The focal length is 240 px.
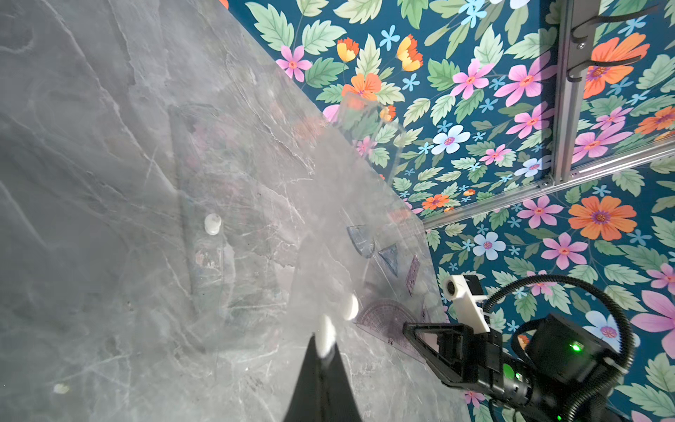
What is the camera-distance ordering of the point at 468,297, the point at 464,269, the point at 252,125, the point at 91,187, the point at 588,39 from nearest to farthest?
the point at 91,187 → the point at 252,125 → the point at 468,297 → the point at 588,39 → the point at 464,269

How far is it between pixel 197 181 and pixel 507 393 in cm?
40.4

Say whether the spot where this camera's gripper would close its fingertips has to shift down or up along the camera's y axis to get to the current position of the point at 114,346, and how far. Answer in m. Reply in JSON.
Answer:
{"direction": "down", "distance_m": 0.021}

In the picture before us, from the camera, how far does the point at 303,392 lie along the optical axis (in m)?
0.066

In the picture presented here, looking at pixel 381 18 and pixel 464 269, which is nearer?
pixel 381 18

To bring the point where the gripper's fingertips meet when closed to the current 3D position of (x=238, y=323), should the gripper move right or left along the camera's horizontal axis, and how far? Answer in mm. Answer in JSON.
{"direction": "left", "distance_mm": 73}

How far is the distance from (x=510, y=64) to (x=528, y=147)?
0.275 m

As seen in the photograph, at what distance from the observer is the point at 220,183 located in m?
0.226

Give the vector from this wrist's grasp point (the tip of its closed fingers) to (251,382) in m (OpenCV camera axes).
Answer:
(-0.061, 0.078, 0.095)

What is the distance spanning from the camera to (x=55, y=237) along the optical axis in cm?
12.9

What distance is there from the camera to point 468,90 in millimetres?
473

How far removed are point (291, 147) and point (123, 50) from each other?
19.1cm

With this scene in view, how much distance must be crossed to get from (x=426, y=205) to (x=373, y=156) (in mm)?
323

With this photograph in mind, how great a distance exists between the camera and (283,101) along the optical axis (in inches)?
14.29

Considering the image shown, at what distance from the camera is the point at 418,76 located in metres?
0.445

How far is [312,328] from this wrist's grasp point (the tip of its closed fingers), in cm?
18.0

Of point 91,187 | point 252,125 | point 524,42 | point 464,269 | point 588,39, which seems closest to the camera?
point 91,187

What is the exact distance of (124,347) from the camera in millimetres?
138

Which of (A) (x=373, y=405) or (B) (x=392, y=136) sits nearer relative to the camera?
(A) (x=373, y=405)

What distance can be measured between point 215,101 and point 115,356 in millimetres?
223

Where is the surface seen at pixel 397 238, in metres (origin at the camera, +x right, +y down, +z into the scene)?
(0.175, 0.060, 0.582)

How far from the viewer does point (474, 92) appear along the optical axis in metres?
0.478

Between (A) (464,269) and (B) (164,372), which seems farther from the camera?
(A) (464,269)

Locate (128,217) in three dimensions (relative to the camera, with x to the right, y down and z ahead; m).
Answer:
(-0.133, 0.003, 0.159)

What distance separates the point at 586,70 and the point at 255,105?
56.4cm

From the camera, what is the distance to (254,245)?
23.4 cm

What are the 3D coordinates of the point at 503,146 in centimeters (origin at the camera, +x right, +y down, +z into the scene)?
(45.8, -15.8, 60.5)
